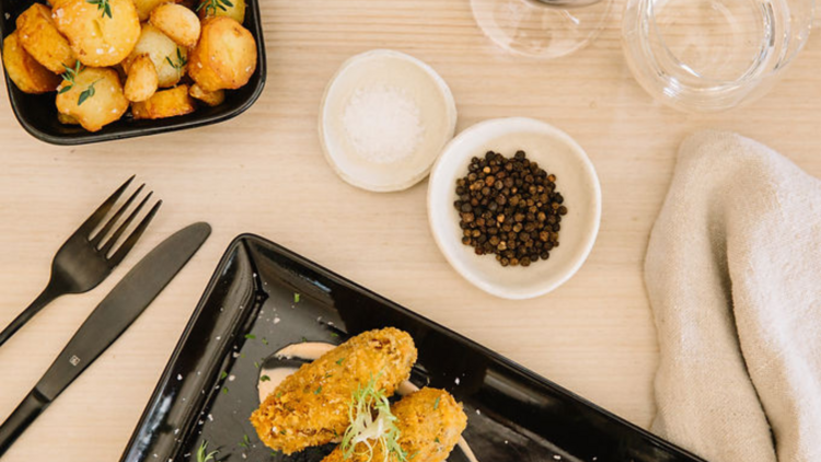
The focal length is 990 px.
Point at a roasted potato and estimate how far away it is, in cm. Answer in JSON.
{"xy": [222, 55], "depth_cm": 46.5}
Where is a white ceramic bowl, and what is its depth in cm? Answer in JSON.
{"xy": [566, 183], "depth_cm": 51.5}
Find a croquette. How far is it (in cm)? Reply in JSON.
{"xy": [332, 389], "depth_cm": 47.5}
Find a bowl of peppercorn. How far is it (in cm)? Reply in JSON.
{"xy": [513, 207], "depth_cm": 51.2}
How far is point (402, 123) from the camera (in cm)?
51.5
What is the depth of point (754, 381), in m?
0.498
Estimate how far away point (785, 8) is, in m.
0.512
